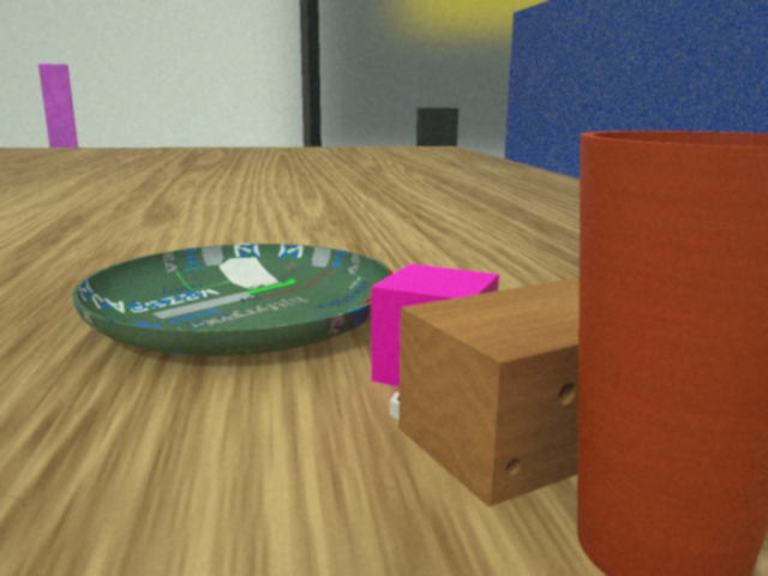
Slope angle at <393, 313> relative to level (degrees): 90
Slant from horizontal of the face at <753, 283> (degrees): 85
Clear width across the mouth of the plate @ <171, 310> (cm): 17
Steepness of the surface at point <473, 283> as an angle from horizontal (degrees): 0
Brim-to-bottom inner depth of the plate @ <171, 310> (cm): 2
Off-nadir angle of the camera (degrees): 73
